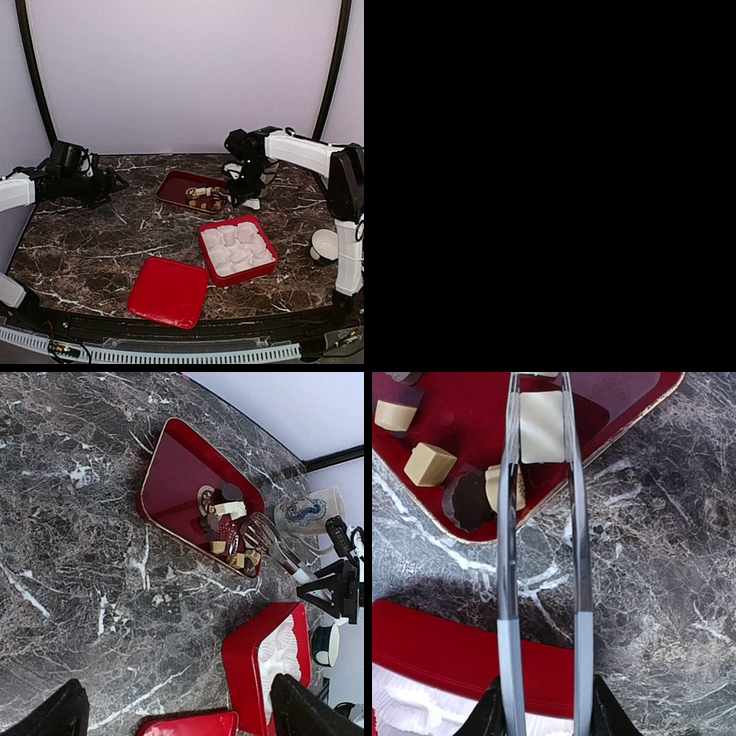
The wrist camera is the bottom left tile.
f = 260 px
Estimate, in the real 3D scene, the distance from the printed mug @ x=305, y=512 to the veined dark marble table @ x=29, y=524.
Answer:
approx. 0.452m
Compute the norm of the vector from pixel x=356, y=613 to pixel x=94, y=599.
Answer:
approx. 0.330m
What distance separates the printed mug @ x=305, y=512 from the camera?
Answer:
approx. 0.456m
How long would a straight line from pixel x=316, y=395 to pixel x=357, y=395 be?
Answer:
approx. 0.112m
